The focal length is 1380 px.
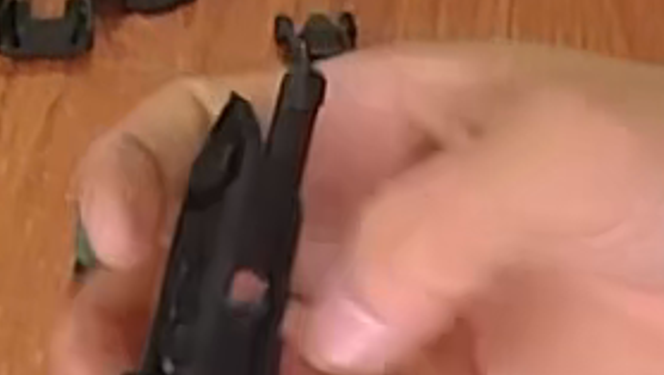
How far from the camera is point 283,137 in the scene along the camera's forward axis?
20.7 cm

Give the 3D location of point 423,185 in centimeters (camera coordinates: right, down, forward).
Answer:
(1.3, 0.0, 19.9)

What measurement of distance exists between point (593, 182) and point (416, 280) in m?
0.029

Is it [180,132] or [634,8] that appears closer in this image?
[180,132]

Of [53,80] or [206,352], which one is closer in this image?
[206,352]

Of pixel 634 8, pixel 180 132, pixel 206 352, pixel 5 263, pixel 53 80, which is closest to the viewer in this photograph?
pixel 206 352

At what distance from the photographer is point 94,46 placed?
1.107ft

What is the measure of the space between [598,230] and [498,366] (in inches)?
1.46

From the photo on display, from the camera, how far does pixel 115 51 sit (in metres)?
0.338

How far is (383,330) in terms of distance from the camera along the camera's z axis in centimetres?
20.0

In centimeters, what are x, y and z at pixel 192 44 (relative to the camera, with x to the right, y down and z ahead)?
(-3.5, -3.6, 34.7)

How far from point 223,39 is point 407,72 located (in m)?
0.130

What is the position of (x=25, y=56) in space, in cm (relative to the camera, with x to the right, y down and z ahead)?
(-7.3, -3.1, 33.1)

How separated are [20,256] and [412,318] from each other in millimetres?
129

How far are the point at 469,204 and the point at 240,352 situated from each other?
0.038 m

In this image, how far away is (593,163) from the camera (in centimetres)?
19.6

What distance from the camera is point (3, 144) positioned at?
0.318m

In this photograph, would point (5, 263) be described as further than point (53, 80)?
No

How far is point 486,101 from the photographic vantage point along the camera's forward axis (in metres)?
0.220

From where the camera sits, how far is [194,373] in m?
0.189

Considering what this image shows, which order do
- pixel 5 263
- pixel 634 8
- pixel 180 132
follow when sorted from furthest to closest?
pixel 634 8 → pixel 5 263 → pixel 180 132

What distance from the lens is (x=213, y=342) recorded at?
191mm
